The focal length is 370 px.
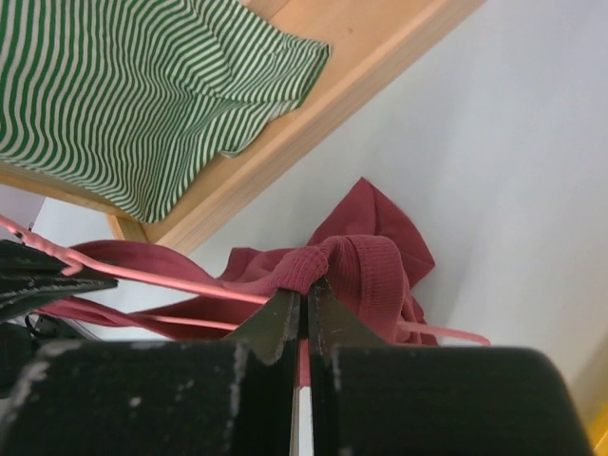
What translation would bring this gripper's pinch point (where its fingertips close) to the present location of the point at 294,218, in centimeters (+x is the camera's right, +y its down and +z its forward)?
(-1.6, -3.3, 33.2)

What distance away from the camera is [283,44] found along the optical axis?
52.9cm

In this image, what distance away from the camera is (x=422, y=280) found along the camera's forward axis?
1.333ft

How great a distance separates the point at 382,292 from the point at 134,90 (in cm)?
41.3

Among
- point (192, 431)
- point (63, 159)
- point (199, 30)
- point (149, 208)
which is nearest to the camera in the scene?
point (192, 431)

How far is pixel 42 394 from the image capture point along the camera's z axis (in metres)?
0.032

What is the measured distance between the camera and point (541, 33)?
0.410 meters

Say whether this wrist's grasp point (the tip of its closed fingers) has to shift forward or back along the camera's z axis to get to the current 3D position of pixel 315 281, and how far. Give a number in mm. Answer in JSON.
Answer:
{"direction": "back", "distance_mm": 26}

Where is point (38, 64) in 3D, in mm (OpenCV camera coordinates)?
(-247, -152, 336)

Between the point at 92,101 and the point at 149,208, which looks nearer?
the point at 92,101

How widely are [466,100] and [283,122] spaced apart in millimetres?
232

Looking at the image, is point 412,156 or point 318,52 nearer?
point 412,156

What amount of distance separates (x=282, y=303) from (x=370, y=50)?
465 mm

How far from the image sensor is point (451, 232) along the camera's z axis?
1.327ft

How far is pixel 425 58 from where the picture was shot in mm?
459

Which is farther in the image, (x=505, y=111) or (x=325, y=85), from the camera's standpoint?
(x=325, y=85)

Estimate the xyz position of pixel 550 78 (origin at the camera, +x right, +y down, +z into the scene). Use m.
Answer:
(0.262, -0.164, 0.397)

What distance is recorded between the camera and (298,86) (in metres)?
0.487

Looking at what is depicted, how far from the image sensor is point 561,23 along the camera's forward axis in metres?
0.403

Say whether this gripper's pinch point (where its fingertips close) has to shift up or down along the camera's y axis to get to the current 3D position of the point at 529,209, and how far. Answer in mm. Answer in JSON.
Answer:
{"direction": "up", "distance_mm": 38}

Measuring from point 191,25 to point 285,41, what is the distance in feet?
0.428

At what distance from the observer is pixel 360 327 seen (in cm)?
8.6

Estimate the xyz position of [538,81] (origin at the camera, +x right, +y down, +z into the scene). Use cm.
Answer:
(25.1, -16.3, 40.1)

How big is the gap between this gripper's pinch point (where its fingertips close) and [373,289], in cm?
3.0

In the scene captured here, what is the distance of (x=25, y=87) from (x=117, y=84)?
99 millimetres

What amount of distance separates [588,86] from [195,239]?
49.1 cm

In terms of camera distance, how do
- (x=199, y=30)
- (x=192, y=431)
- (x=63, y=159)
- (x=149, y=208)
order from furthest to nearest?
(x=149, y=208), (x=199, y=30), (x=63, y=159), (x=192, y=431)
